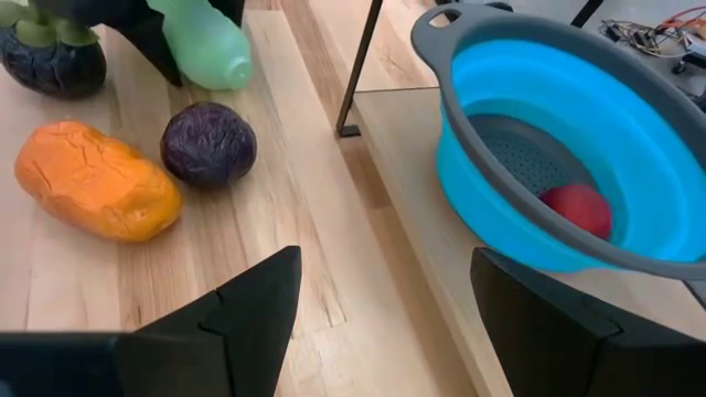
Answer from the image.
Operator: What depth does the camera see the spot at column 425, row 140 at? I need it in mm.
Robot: 283 millimetres
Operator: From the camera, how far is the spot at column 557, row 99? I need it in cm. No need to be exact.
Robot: 29 centimetres
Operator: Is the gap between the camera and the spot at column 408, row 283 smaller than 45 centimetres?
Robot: yes
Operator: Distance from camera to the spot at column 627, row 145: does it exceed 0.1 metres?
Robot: yes
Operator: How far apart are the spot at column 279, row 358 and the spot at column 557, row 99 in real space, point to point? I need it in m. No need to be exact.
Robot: 0.29 metres
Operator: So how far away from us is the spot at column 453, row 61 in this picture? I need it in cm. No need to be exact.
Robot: 23 centimetres
